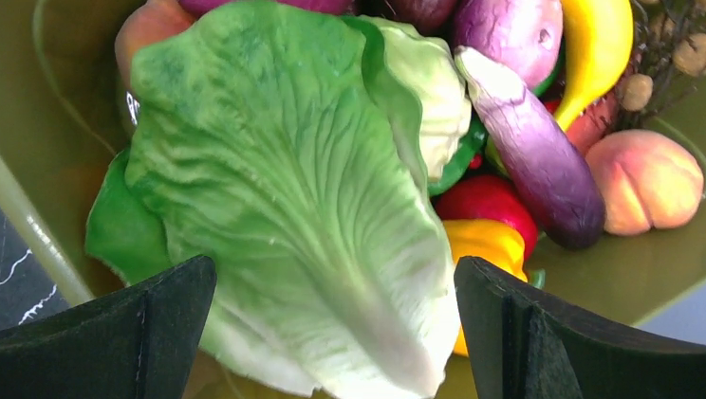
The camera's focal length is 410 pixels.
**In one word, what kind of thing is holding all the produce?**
Bin

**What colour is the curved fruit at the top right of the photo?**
The curved fruit is yellow.

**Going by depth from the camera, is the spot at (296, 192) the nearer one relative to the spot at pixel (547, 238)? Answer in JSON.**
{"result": true}

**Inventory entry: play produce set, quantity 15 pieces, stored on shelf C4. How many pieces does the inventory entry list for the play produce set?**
The entry lists 15 pieces.

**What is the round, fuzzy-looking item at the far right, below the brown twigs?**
A peach

